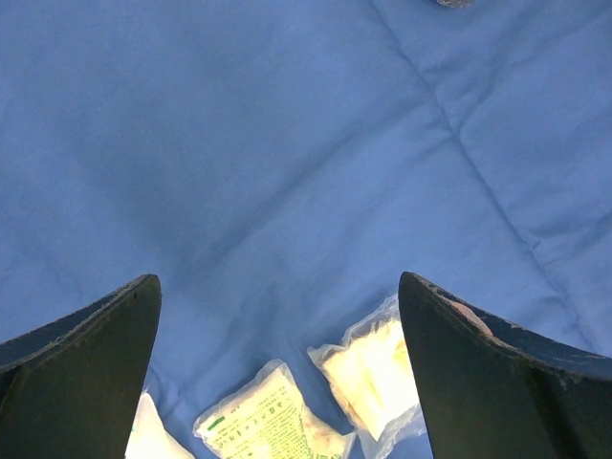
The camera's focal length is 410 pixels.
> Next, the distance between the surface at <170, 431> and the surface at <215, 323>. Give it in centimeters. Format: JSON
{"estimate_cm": 9.2}
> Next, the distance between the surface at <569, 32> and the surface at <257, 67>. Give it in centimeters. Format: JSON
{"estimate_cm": 26.6}
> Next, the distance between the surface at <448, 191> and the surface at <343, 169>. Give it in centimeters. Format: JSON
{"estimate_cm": 9.1}
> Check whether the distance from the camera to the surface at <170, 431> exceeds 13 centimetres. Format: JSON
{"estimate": true}
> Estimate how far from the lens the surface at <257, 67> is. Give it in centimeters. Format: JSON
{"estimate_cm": 30.2}
